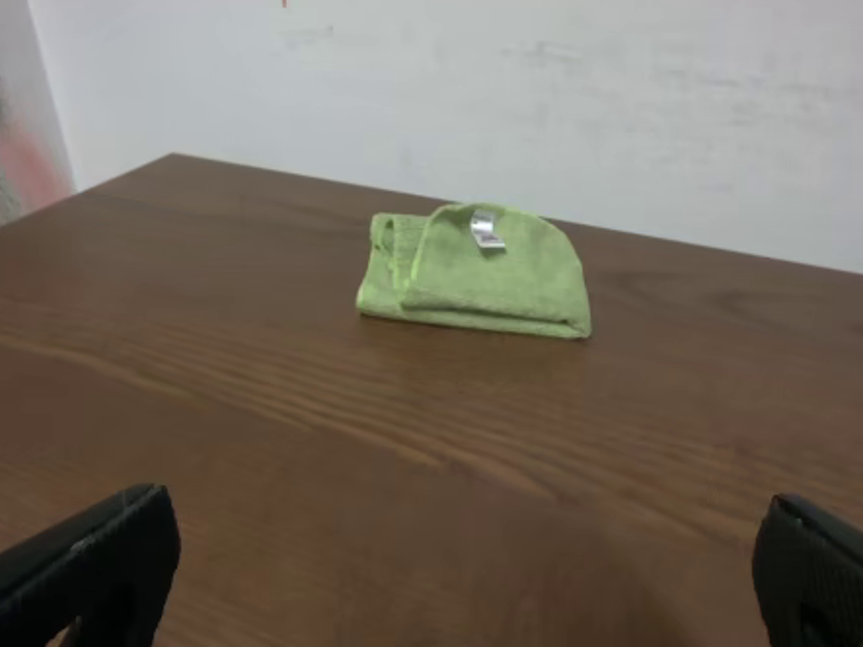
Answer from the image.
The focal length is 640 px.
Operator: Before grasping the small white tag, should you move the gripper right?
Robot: Yes.
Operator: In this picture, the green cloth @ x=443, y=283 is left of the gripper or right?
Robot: Left.
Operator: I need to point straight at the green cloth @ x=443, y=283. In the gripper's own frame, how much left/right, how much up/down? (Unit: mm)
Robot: Left: 15mm / down: 120mm.
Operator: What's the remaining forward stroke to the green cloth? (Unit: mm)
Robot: ~342mm.
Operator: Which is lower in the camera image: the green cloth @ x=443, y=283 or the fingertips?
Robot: The fingertips.
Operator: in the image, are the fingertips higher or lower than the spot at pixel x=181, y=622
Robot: Higher.
